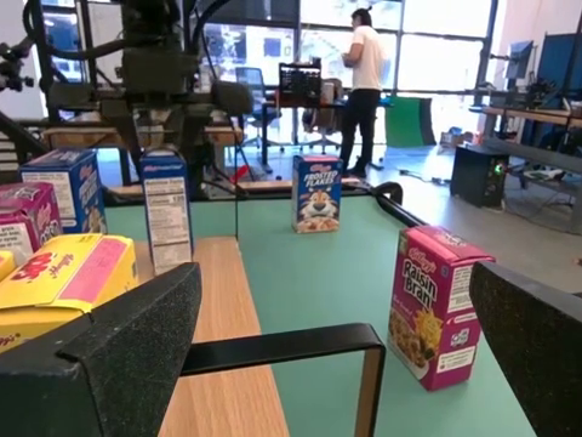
How far off is the spot at pixel (433, 55) from whoever took this picture?
=> 184.8 inches.
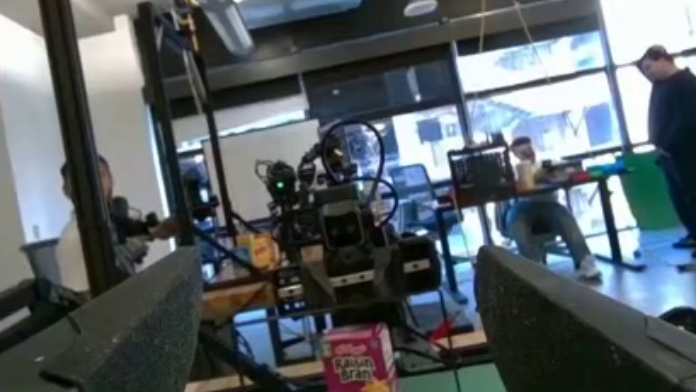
How far off is the spot at pixel (690, 94) from whoever took this picture?
=> 161.5 inches.
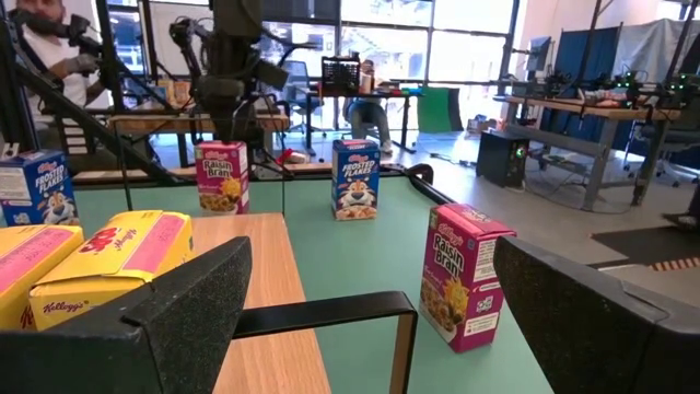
How far off is the spot at pixel (571, 130) from whoever took this picture?
=> 144.4 inches.
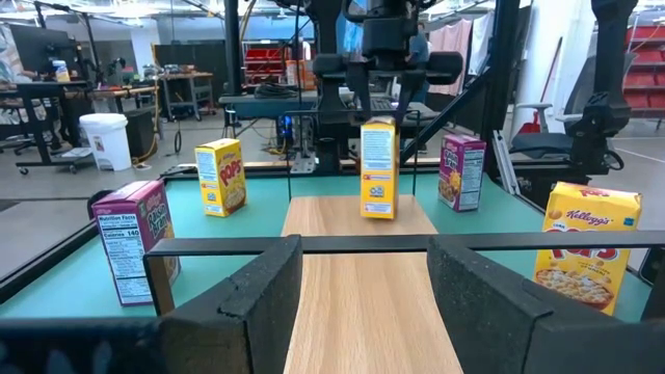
How far off is the spot at pixel (131, 149) from whoever took this picture?
=> 145.5 inches.
